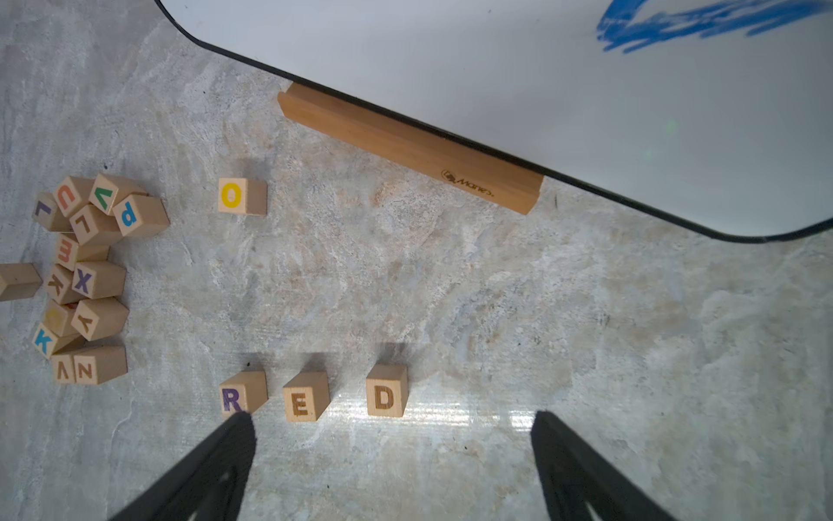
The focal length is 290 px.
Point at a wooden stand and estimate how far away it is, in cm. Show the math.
Position in the image: (481, 174)
Opposite edges: (277, 98), (538, 196)
Apparent size = sqrt((538 - 277)^2 + (196 - 98)^2) = 279 px
Physical size ≈ 19.1 cm
Distance from the camera = focal length * physical size / apparent size = 290 * 19.1 / 279 = 19.9 cm
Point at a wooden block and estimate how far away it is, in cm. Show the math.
Position in the image: (386, 382)
Opposite edges: (366, 390), (408, 390)
Apparent size = 408 - 366 = 42 px
Physical size ≈ 3.5 cm
Distance from the camera = focal length * physical size / apparent size = 290 * 3.5 / 42 = 24.2 cm
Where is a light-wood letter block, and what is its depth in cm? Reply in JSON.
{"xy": [244, 395], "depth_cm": 26.9}
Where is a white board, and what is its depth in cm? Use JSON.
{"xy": [672, 102], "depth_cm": 12.3}
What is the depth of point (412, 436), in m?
0.27
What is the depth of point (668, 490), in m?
0.23
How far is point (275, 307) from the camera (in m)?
0.29
